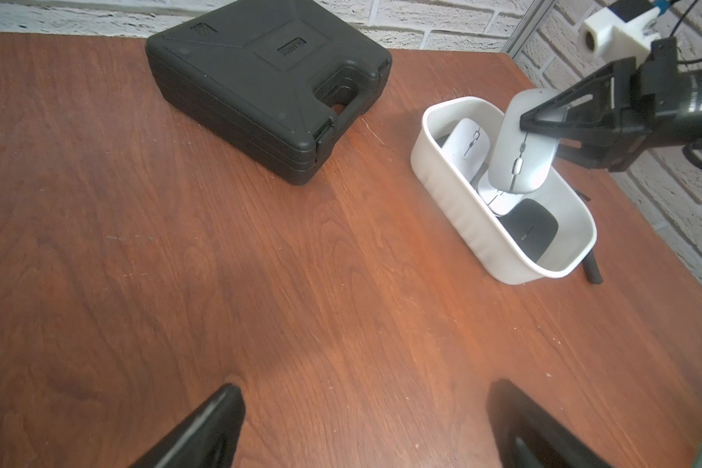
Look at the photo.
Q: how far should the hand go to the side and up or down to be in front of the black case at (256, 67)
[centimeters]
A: left by 11.8 centimetres; up by 11.5 centimetres
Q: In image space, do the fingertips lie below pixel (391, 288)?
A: yes
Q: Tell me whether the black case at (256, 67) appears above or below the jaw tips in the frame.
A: above
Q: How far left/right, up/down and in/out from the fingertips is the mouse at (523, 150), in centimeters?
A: right by 16.7 centimetres; up by 4.1 centimetres; forward by 23.1 centimetres
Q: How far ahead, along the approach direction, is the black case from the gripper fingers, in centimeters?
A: 26.0 centimetres
